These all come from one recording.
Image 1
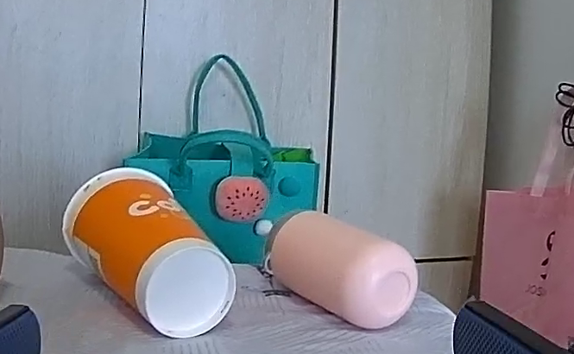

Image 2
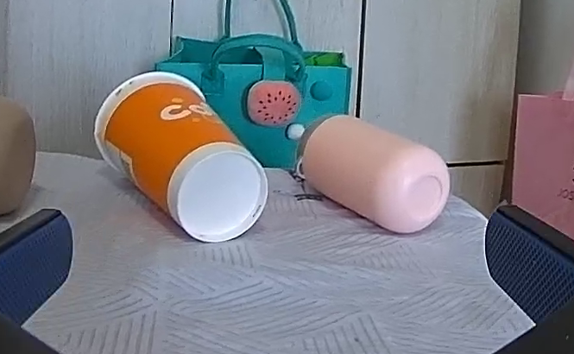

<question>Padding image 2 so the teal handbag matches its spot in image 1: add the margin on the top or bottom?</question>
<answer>Top.</answer>
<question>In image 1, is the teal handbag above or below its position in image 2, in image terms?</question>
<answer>Below.</answer>
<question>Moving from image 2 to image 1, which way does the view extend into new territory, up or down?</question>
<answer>Up.</answer>
